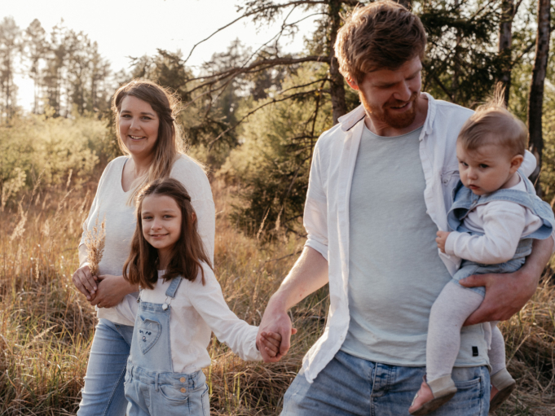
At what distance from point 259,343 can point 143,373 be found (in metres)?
0.61

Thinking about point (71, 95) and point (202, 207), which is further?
point (71, 95)

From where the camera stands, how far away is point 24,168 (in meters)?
12.1

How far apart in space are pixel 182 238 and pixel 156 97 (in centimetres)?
89

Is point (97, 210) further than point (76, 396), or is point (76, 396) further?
point (76, 396)

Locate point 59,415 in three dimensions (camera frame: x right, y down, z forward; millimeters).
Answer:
(-1472, 1401, 3009)

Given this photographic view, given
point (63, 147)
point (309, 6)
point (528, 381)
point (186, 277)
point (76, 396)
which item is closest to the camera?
point (186, 277)

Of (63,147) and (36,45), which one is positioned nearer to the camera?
(63,147)

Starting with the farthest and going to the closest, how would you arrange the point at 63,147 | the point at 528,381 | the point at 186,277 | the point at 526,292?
1. the point at 63,147
2. the point at 528,381
3. the point at 186,277
4. the point at 526,292

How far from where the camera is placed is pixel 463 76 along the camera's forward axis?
16.9 ft

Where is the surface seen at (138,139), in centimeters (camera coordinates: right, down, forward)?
(-76, -37, 244)

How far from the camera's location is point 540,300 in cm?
471

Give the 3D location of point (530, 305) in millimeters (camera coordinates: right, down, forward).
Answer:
(2485, 960, 4505)

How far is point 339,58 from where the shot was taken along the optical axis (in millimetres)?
1759

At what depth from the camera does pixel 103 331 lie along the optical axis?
232 cm

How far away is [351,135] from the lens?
1791 millimetres

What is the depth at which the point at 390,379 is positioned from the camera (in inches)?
59.9

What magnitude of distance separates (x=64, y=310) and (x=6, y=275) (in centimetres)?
70

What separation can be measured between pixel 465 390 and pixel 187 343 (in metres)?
1.13

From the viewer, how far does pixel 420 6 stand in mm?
5186

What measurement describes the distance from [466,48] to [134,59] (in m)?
3.79

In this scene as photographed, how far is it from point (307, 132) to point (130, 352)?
16.5 ft

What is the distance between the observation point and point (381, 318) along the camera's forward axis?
1581 mm
